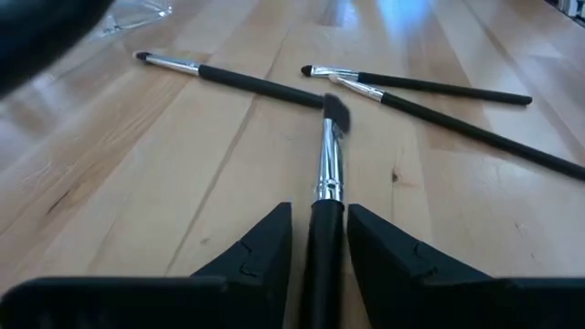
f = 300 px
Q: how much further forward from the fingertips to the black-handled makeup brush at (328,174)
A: 20 millimeters.
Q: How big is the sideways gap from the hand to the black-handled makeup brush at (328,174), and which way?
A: Right 4 millimeters.
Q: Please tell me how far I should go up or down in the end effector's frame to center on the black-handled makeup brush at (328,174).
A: Up 10 millimeters.
